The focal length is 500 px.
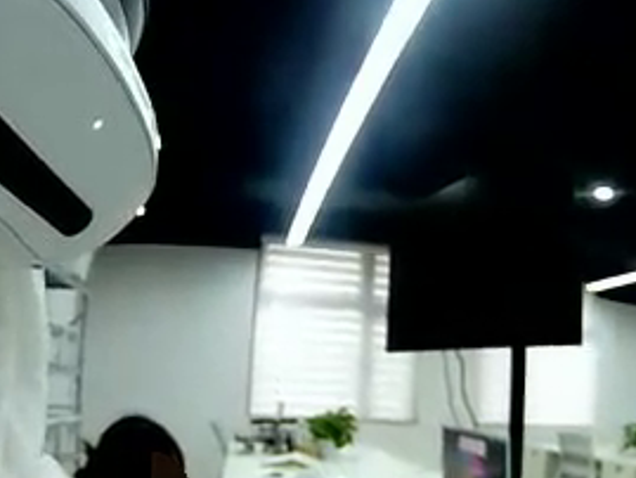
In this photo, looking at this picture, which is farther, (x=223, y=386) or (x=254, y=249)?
(x=254, y=249)

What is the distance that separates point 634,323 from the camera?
5.111 metres

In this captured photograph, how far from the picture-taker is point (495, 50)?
242.0 cm

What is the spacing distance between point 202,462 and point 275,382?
0.986 metres

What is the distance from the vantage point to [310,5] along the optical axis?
7.411 ft

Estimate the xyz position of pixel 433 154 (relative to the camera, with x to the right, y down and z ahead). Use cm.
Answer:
(81.2, -63.7, 357.0)

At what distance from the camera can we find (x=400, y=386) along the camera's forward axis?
4531mm

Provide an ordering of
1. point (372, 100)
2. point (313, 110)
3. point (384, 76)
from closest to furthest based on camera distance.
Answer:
point (384, 76)
point (372, 100)
point (313, 110)

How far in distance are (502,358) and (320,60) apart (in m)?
3.424

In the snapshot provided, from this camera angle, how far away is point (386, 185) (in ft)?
13.375

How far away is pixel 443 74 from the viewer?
2692 millimetres

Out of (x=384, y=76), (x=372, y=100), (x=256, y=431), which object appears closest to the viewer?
(x=384, y=76)

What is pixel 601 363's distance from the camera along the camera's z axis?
4873 mm

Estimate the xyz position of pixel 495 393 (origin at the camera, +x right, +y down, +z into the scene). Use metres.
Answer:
(1.731, 1.458, 4.491)

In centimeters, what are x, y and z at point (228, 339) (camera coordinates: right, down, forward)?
(-82.0, 88.6, 445.0)

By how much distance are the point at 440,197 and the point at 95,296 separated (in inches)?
159.13

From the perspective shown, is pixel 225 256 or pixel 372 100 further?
pixel 225 256

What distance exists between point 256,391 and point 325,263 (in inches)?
54.40

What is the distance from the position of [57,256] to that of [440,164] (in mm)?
3677

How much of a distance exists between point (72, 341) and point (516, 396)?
2547 millimetres

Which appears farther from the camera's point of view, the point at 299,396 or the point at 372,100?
the point at 299,396

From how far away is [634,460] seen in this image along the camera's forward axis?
3.116 metres

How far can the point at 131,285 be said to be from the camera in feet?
14.753
